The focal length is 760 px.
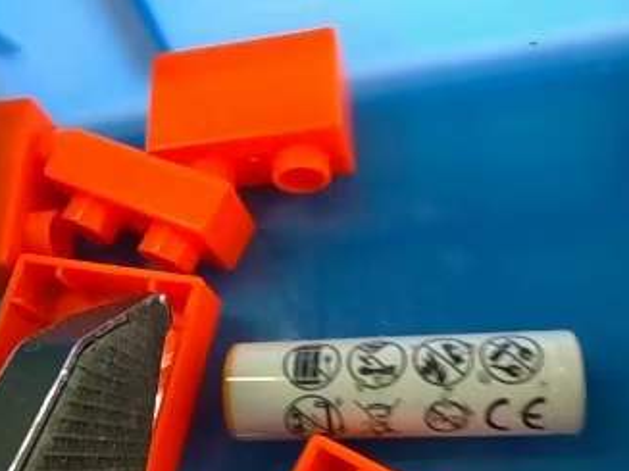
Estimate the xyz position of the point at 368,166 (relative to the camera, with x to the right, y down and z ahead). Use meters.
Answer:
(0.010, -0.012, 0.136)

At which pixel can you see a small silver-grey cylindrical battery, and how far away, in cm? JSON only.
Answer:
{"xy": [404, 389], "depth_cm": 10.8}

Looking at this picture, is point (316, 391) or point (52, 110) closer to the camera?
point (316, 391)

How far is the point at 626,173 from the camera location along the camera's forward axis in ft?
0.409

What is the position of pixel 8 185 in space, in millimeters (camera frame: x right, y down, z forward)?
(-51, -8, 127)

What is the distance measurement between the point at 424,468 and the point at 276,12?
3.16 inches

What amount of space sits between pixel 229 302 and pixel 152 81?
4.1 centimetres

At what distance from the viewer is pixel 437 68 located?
0.463ft

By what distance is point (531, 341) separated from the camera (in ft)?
0.356

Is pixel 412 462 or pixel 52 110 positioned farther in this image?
pixel 52 110

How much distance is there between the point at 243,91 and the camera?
130mm

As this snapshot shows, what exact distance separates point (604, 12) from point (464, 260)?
0.051 m

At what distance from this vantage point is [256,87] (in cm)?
13.0

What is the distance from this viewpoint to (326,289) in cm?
12.8

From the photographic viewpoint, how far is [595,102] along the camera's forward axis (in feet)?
0.432

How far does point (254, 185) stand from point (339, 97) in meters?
0.023

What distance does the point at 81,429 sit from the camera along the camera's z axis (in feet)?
0.239
